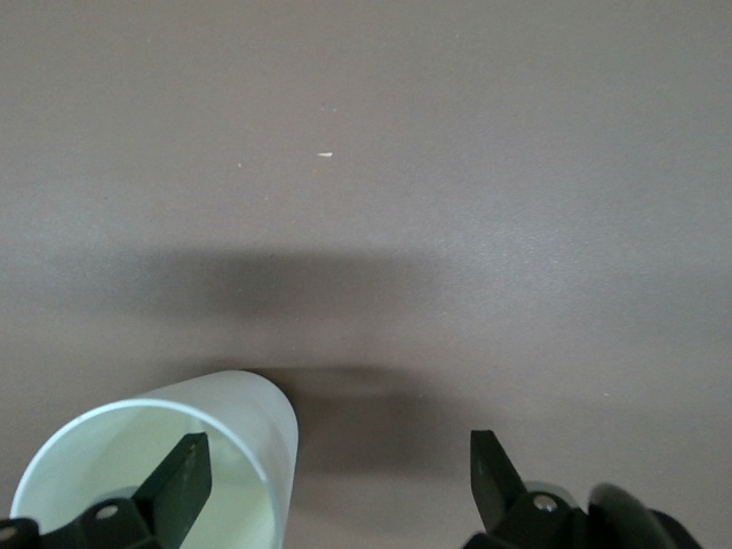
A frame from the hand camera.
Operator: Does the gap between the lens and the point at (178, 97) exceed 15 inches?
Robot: No.
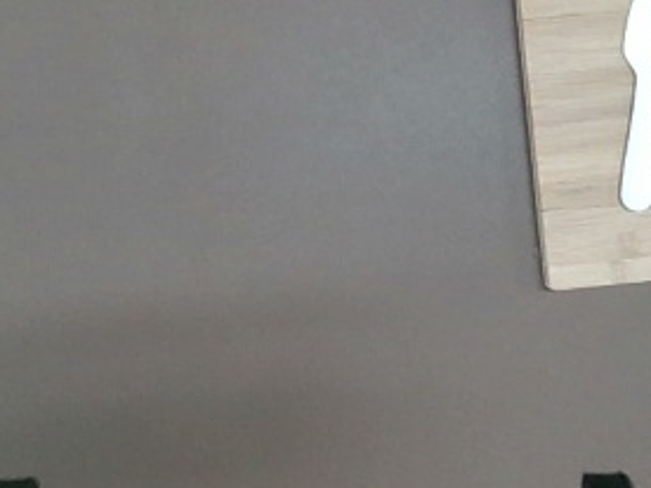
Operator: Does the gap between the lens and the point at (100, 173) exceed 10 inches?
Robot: Yes.
